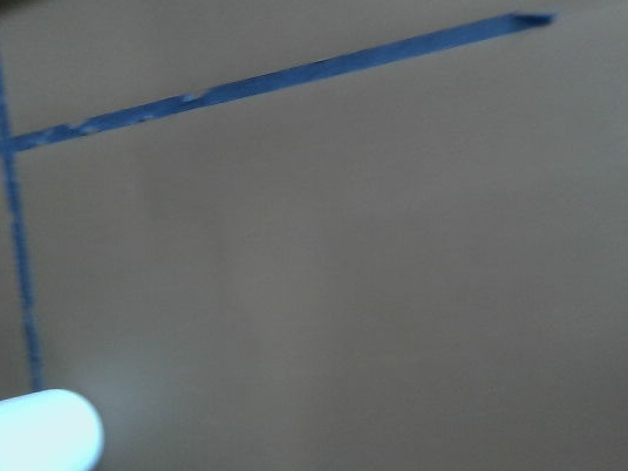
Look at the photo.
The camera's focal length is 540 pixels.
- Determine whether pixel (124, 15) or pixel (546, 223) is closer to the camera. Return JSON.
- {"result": "pixel (546, 223)"}
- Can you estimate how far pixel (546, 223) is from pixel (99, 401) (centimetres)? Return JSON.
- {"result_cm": 27.6}
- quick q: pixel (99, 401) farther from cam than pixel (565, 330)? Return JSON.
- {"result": true}
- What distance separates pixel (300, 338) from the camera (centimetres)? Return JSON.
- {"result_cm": 30.0}
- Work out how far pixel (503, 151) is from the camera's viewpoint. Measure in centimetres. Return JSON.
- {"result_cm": 27.0}
